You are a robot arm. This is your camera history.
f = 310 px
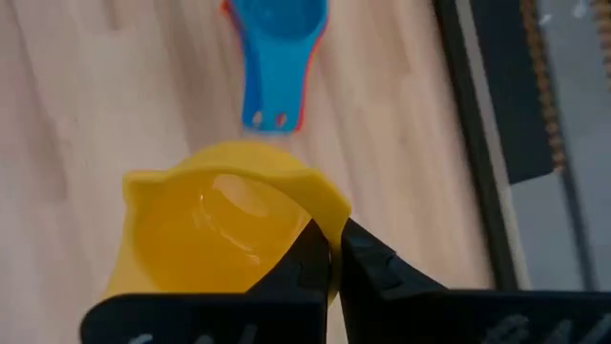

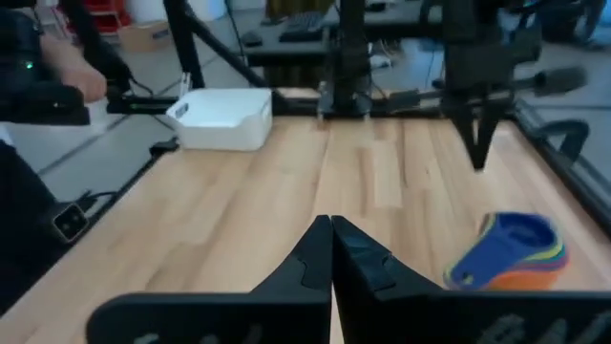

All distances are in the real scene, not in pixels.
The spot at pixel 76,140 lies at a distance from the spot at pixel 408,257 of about 302.6 cm.
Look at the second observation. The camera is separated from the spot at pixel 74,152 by 243.4 cm.
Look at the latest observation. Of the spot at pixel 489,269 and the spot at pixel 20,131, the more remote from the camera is the spot at pixel 20,131.
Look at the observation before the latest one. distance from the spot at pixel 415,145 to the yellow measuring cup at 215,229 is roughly 25.5 cm
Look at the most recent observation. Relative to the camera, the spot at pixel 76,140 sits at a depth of 259.2 cm.
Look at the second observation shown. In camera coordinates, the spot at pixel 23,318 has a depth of 35.4 cm.
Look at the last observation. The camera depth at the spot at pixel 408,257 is 39.2 cm.
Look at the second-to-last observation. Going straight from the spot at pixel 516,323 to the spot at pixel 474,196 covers 33.9 cm.
